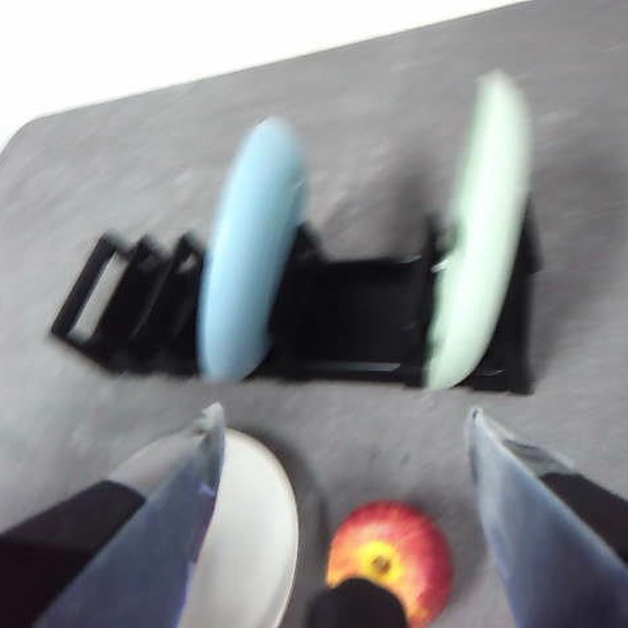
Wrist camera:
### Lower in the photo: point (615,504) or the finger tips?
point (615,504)

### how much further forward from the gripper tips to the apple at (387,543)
5.6 in

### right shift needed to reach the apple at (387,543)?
yes

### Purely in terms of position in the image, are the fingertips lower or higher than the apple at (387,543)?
higher

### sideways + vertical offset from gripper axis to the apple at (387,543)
0.9 in right / 6.5 in down

